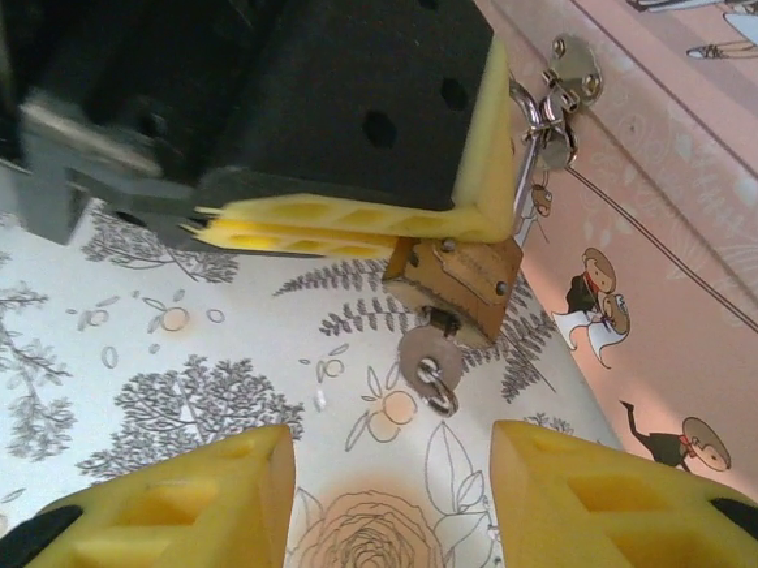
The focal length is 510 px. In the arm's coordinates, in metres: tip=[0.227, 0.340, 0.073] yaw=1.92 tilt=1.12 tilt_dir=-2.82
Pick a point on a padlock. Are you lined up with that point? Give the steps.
Padlock: pixel (461, 275)
Going straight down, the gripper lands at: (381, 518)
Gap right in the image ≈ 0.015 m
Gap up in the image ≈ 0.033 m
Image right, in the arm's axes = (cos(yaw), sin(yaw)) = (cos(1.92), sin(1.92)) = (-0.342, 0.940)
Image up, in the arm's axes = (-sin(yaw), cos(yaw)) = (-0.940, -0.342)
Move = gap right × image right + gap up × image up = 0.015 × (-0.342, 0.940) + 0.033 × (-0.940, -0.342) = (-0.036, 0.003) m
Target = tip + move = (0.227, 0.340) + (-0.036, 0.003) = (0.191, 0.343) m
Length of the move = √((-0.036)² + 0.003²) = 0.036 m
Lined up (within 0.02 m)? 0.036 ≥ 0.02, so no
